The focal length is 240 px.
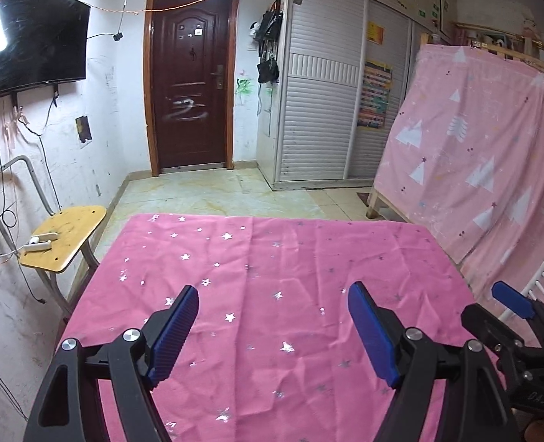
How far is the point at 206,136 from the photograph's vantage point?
7.599 ft

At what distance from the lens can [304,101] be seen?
5.741 feet

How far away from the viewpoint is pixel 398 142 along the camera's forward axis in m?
1.465

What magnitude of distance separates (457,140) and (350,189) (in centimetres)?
132.1

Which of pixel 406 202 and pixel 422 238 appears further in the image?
pixel 406 202

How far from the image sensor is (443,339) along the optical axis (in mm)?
208

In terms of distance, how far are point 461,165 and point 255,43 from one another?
2071 millimetres

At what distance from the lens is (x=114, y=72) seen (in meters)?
1.532

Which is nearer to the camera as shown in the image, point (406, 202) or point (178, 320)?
point (178, 320)

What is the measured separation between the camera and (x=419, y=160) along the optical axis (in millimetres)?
1316

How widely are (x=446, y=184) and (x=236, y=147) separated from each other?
2041mm

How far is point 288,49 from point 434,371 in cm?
197.4

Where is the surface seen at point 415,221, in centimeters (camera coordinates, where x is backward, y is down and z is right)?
(-137.2, -0.2, 96.2)

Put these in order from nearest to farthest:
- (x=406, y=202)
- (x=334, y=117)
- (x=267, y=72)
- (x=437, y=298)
(x=437, y=298)
(x=406, y=202)
(x=267, y=72)
(x=334, y=117)

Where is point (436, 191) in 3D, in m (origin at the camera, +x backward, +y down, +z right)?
(-1.218, -0.194, 1.032)

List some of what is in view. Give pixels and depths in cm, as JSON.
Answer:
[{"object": "pink star cloth", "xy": [270, 311], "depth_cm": 25.2}]

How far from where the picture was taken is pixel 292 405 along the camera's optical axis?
161 mm

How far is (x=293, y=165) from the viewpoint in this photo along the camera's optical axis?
2.071m
